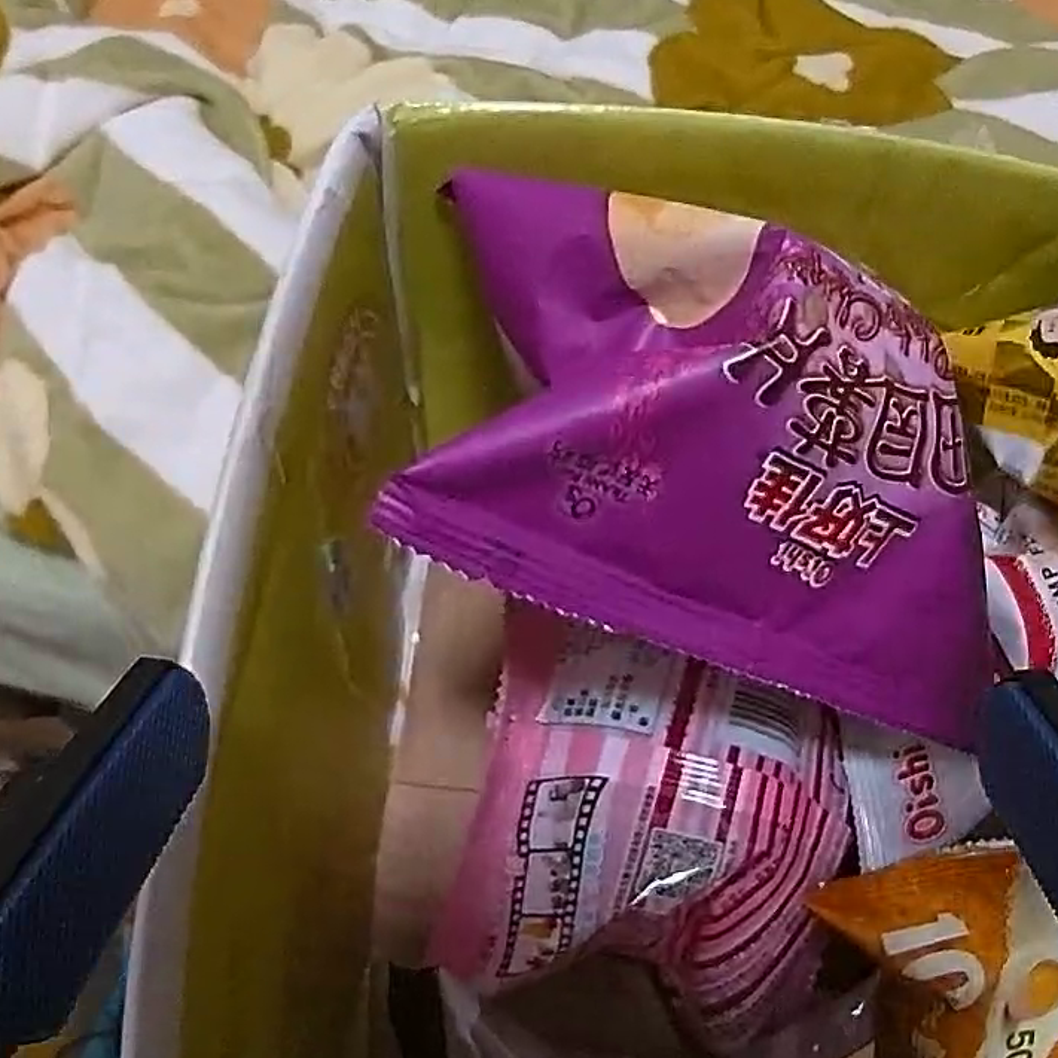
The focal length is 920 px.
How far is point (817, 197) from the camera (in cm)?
20.8
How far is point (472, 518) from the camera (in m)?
0.143
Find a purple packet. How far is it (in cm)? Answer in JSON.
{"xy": [729, 473], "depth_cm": 15.0}
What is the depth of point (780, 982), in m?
0.169
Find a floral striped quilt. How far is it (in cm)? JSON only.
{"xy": [51, 97], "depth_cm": 52.9}
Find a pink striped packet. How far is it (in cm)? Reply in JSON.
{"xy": [662, 810], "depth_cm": 17.0}
